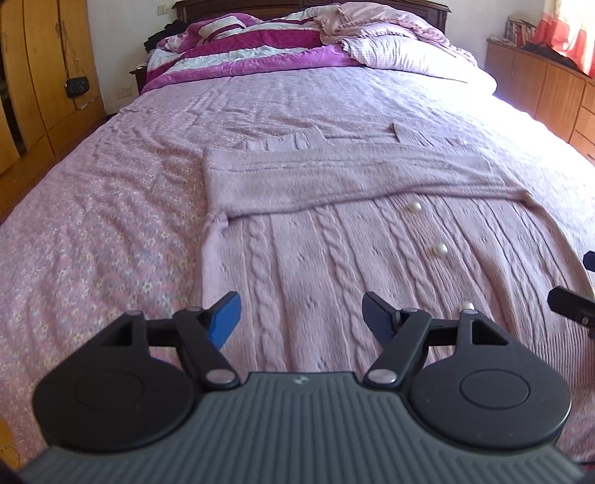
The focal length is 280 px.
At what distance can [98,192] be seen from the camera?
0.366 m

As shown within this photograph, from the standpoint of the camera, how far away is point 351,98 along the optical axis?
697 mm

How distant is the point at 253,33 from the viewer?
4.566 ft

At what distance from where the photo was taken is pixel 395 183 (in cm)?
32.0

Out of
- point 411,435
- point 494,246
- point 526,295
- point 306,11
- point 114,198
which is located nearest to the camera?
point 411,435

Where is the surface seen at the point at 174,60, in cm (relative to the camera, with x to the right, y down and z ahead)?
(-86.5, -114.1, 148.4)

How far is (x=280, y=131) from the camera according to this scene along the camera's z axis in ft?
1.630

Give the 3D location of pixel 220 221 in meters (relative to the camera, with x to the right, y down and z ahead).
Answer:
(-0.085, -0.008, 0.279)

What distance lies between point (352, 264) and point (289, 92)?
2.206 ft

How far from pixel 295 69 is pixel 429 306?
1222mm

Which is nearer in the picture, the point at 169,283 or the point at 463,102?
the point at 169,283

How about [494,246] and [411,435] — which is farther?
[494,246]

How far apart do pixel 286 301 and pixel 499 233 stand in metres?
0.265

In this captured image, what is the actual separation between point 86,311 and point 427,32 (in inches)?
68.76

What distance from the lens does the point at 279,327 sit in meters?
0.203

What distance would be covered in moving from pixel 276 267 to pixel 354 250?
75 millimetres

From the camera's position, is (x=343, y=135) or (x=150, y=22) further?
(x=150, y=22)

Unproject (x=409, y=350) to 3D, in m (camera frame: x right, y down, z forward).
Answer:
(0.031, 0.035, 0.070)

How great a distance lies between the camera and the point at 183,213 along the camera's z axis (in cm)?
31.0

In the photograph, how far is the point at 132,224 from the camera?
29.6cm

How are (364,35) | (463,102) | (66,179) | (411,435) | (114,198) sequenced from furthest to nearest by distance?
(364,35), (463,102), (66,179), (114,198), (411,435)

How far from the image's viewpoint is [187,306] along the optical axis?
0.712 ft

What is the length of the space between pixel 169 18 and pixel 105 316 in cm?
243.6
